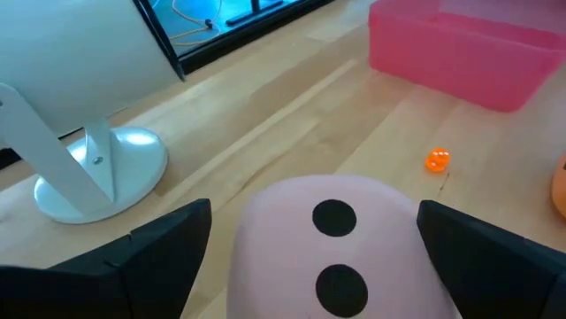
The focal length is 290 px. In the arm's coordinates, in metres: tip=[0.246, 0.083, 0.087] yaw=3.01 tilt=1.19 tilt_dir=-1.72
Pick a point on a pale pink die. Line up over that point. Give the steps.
Pale pink die: pixel (340, 248)
Where the gripper would land: (312, 212)
Offset right in the picture ≈ 0.008 m
Offset up in the picture ≈ -0.017 m
Picture right, in the arm's axes = (cos(yaw), sin(yaw)) = (cos(3.01), sin(3.01)) = (-0.991, 0.131)
Picture up, in the arm's axes = (-sin(yaw), cos(yaw)) = (-0.131, -0.991)
Move = offset right × picture right + offset up × picture up = 0.008 × (-0.991, 0.131) + (-0.017) × (-0.131, -0.991) = (-0.006, 0.018) m
Target = tip + move = (0.246, 0.083) + (-0.006, 0.018) = (0.240, 0.101) m
Length of the move = √((-0.006)² + 0.018²) = 0.019 m
Lined up already (within 0.02 m)? 0.019 < 0.02, so yes
